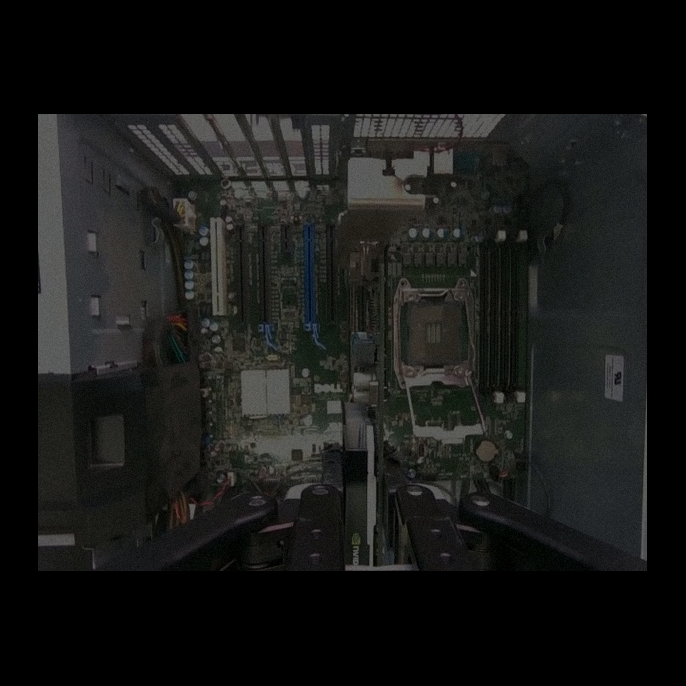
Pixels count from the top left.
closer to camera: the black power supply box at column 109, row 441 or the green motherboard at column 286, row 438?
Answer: the black power supply box
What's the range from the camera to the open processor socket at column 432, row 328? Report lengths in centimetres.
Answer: ~35.1 centimeters
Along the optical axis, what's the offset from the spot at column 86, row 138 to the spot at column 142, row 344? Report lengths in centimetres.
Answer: ~6.0 centimeters
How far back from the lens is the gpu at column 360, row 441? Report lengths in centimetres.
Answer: ~13.5 centimeters
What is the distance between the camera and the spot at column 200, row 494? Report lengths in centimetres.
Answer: ~33.2 centimeters
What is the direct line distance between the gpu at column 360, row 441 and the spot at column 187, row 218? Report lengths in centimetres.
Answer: ~27.4 centimeters
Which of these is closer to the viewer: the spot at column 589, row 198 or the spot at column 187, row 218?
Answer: the spot at column 589, row 198
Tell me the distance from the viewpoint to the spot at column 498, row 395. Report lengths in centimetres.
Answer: ~34.1 centimeters
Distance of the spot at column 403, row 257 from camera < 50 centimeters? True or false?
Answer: true
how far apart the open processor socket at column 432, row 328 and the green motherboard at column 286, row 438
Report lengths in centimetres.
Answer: ~17.1 centimeters
